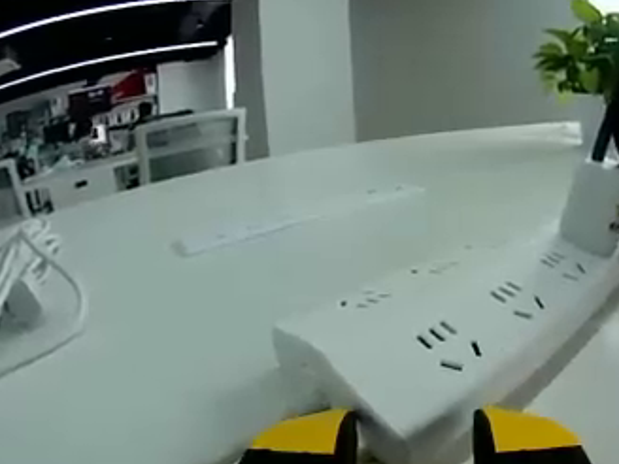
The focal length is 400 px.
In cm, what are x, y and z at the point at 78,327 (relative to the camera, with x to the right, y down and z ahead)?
(-15.6, 6.0, 22.6)

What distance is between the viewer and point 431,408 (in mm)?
101

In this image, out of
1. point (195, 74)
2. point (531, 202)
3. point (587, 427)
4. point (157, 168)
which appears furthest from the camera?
point (195, 74)

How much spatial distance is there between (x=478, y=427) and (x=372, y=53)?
3.720 m

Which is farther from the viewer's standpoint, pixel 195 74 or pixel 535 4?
pixel 195 74

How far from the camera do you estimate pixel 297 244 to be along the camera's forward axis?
0.318 meters

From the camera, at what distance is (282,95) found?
2675 mm

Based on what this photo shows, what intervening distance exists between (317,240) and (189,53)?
18.437 feet

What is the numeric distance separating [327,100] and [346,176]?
243.0 centimetres

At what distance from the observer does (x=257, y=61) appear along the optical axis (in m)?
2.612

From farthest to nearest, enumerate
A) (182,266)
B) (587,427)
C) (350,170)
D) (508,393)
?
(350,170) → (182,266) → (508,393) → (587,427)

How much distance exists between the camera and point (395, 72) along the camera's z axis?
3.195 metres

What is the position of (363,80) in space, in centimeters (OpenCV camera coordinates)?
(46.6, -144.9, 359.8)

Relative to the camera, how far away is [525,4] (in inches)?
77.68

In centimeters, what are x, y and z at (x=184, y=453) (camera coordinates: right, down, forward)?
(-5.0, 7.9, 12.5)

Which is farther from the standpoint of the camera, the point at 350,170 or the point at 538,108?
the point at 538,108

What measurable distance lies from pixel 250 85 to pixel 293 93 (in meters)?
0.360

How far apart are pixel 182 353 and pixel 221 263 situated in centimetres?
11.8

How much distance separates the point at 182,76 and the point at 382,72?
3101 millimetres

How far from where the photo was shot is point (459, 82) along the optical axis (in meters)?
2.632

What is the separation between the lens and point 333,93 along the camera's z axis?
9.314 feet

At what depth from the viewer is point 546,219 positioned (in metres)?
0.293
